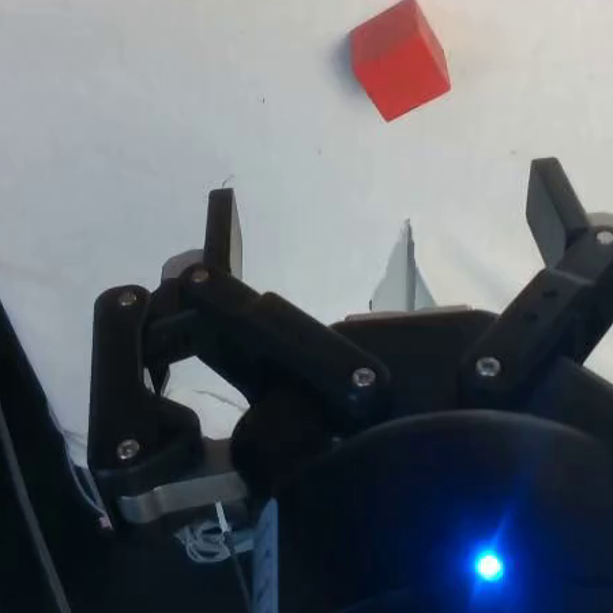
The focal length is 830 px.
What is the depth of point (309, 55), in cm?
57.8
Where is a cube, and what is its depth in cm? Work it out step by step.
Position in the image: (401, 57)
Edge pixels: (373, 17), (421, 105)
Size in the image = sqrt((421 - 373)**2 + (105 - 17)**2) = 100 px
True size ~ 6.6 cm
Depth = focal length * true size / size in the image = 830 * 6.6 / 100 = 54.8 cm
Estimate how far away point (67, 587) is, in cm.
109.5
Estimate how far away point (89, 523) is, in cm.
113.7
